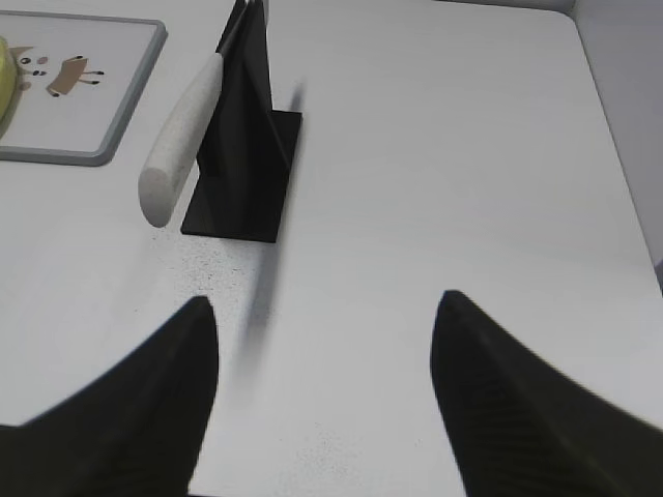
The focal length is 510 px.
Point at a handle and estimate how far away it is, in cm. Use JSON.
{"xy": [164, 173], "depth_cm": 25.9}
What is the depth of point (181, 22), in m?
0.589
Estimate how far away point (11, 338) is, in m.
0.360
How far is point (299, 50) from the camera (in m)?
0.561
